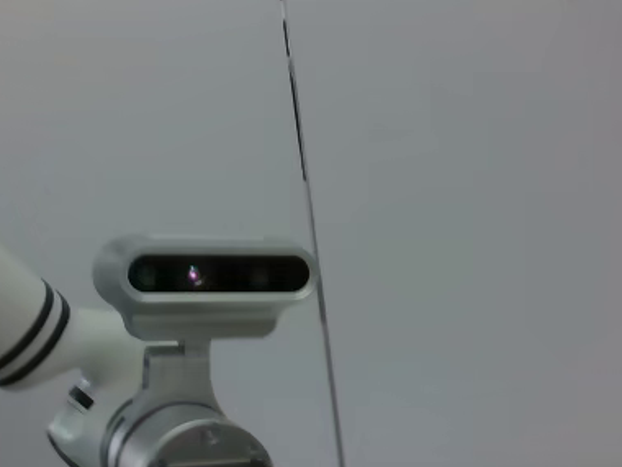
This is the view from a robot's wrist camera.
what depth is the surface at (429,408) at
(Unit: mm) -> 842mm
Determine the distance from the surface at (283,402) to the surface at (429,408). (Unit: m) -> 0.124m
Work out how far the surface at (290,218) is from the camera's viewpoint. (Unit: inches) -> 32.7in
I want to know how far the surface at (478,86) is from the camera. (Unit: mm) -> 848mm
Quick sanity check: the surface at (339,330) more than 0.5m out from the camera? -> yes
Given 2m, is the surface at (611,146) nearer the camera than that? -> yes
